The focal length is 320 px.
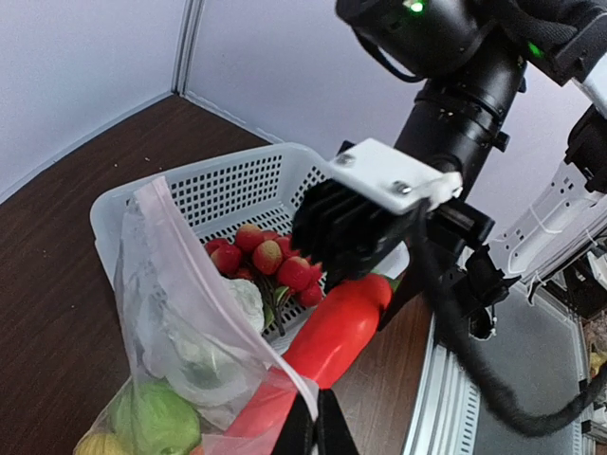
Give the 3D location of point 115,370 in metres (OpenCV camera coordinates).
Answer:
(-0.224, 0.152, 0.294)

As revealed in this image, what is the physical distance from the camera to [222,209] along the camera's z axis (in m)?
0.459

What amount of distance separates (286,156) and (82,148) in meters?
0.382

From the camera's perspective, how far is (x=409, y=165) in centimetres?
12.4

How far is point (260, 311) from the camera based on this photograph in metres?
0.346

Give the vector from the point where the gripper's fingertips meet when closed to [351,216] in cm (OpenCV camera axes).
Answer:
(1.2, -6.0, 1.1)

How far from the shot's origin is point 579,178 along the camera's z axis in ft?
0.951

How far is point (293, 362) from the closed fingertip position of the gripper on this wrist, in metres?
0.079

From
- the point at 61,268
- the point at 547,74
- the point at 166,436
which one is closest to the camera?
the point at 547,74

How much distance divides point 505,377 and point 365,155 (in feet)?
1.886

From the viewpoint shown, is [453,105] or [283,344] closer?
[453,105]

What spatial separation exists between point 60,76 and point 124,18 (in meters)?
0.160

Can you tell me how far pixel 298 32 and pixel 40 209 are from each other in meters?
0.556

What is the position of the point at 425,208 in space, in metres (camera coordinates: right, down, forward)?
(0.042, -0.011, 0.113)

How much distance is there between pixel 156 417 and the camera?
0.201 meters

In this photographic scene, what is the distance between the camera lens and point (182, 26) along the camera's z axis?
0.567m

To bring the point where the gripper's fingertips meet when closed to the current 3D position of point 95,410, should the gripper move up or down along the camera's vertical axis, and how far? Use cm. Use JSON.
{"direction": "down", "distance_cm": 13.7}

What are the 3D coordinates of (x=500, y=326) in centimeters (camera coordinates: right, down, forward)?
(38.4, 18.3, 55.8)

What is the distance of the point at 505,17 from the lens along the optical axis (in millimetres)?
116

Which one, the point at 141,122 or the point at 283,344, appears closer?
the point at 283,344

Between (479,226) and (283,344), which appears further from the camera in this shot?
(283,344)

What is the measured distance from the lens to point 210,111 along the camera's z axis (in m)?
0.689

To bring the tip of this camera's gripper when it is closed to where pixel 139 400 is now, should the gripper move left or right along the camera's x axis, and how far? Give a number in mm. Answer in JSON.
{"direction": "left", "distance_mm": 139}

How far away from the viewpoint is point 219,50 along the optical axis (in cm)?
61.1

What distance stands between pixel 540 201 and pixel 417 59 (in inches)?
13.48

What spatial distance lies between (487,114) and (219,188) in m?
0.361

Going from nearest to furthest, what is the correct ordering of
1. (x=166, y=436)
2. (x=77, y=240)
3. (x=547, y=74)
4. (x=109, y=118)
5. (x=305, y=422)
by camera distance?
(x=305, y=422) → (x=547, y=74) → (x=166, y=436) → (x=77, y=240) → (x=109, y=118)
